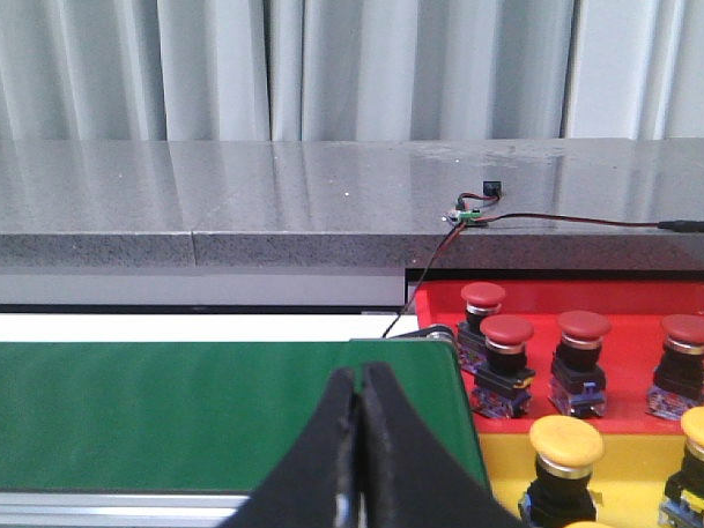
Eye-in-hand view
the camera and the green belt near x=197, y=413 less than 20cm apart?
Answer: No
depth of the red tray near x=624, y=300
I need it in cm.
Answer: Roughly 59.1cm
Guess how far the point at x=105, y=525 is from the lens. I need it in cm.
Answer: Roughly 28.7cm
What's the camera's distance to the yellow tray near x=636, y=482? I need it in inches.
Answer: Roughly 14.7in
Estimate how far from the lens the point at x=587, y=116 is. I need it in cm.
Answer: Roughly 112.5cm
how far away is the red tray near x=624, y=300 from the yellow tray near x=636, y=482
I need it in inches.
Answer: Roughly 10.3in
